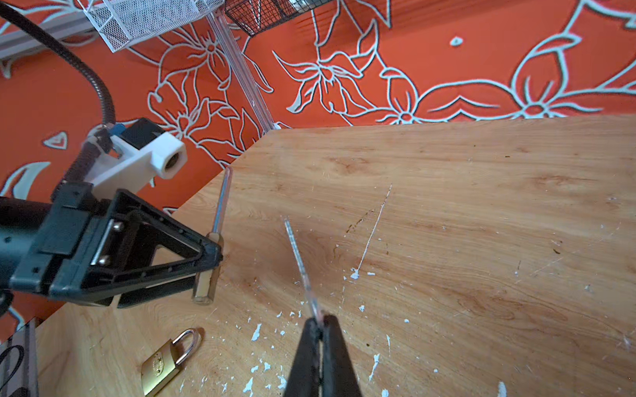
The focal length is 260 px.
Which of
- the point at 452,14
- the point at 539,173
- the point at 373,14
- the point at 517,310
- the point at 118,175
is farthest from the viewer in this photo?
the point at 373,14

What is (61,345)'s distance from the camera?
1.545ft

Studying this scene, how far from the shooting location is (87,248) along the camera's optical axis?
6.45 inches

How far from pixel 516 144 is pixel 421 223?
0.669 feet

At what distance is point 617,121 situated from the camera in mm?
354

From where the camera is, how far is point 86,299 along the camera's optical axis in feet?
0.539

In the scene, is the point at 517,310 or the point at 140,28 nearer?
the point at 517,310

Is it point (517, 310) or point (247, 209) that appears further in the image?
point (247, 209)

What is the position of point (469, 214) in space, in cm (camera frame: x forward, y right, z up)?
(34.0, 19.7, -1.9)

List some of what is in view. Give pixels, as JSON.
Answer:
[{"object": "thin silver key", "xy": [298, 263]}]

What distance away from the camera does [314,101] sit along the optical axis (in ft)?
2.429

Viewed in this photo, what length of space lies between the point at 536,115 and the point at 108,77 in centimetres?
89.5

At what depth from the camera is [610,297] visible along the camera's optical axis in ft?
0.745

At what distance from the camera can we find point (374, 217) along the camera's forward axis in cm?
40.4

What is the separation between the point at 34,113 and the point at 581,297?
892 millimetres

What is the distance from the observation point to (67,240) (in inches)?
6.35

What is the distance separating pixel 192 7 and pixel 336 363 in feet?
2.757

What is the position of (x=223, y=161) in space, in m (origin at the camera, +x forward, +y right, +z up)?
(0.840, -0.303, 0.113)
